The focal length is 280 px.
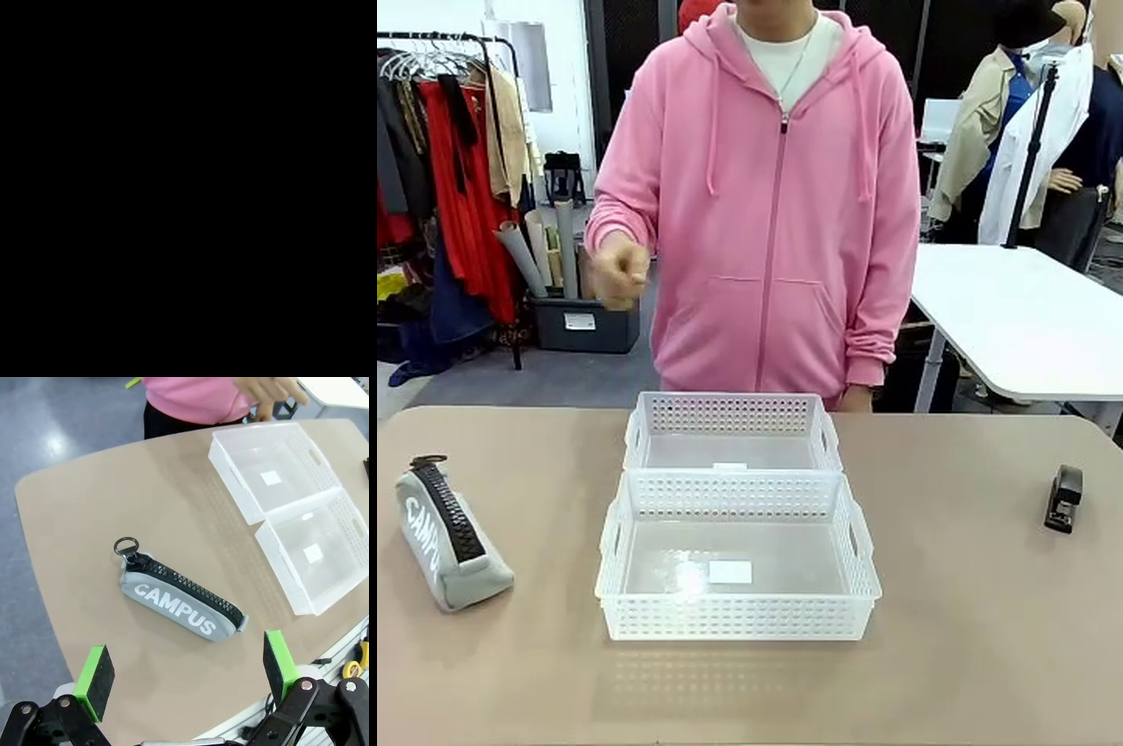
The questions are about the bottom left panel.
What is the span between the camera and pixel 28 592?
1.259m

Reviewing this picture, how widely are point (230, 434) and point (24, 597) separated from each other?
1225 millimetres

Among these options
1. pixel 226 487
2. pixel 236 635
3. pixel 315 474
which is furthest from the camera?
pixel 315 474

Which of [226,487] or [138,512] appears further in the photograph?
[226,487]

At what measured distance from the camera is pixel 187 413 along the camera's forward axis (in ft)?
2.465

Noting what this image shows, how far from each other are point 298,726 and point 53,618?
1.475 ft

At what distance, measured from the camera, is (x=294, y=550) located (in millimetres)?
597

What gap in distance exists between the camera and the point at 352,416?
2.565 meters

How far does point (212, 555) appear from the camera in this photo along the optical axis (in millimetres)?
544

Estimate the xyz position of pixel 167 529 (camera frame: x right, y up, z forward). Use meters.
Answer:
(-0.032, 0.062, 0.539)

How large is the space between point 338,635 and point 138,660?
1.472 ft

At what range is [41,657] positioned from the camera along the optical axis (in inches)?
46.42

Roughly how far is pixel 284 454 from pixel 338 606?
0.419m

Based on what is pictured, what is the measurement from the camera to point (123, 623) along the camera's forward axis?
463 millimetres

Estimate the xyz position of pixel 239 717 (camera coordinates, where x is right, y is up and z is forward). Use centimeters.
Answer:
(13.5, -36.6, 58.1)

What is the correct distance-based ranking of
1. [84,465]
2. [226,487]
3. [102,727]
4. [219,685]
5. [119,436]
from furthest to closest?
1. [119,436]
2. [226,487]
3. [84,465]
4. [219,685]
5. [102,727]

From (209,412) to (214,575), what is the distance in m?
0.508

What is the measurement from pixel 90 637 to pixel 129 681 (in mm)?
101

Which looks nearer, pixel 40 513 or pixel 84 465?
pixel 40 513

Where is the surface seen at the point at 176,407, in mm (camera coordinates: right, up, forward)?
(-18, 453, 736)

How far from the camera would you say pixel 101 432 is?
1677 mm

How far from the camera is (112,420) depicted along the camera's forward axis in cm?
173.0

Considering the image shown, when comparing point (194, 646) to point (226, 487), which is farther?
point (226, 487)
